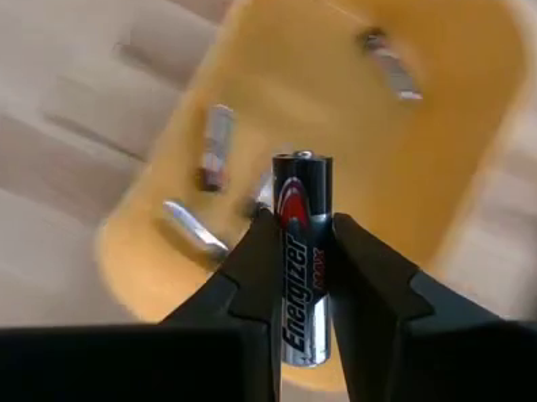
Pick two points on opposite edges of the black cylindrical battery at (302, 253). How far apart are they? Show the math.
Actual size ≈ 4.7 cm
Opposite edges: (302, 152), (302, 366)
Apparent size = 366 − 152 = 214 px
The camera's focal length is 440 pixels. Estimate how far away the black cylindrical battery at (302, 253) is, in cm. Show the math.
Distance from the camera = focal length × actual size ÷ apparent size = 440 × 4.7 ÷ 214 = 9.7 cm
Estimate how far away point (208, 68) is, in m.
0.232
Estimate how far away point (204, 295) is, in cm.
6.6
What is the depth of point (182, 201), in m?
0.258
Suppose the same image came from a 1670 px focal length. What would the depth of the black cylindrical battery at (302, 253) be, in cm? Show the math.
Distance from the camera = focal length × actual size ÷ apparent size = 1670 × 4.7 ÷ 214 = 36.7 cm
